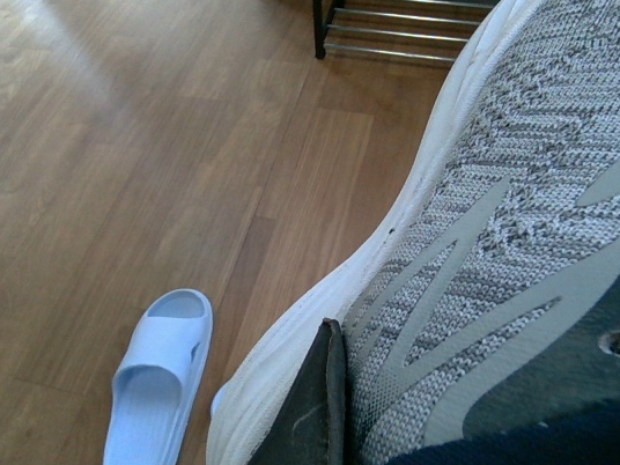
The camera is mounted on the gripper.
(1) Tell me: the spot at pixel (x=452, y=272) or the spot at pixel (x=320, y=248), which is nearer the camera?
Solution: The spot at pixel (x=452, y=272)
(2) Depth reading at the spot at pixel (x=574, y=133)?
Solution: 9.1 cm
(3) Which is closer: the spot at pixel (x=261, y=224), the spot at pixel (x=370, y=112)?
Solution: The spot at pixel (x=261, y=224)
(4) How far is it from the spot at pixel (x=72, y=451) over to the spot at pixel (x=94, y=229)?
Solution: 31.4 cm
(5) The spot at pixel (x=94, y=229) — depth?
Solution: 69.5 cm
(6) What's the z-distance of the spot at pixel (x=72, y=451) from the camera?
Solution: 52.4 cm
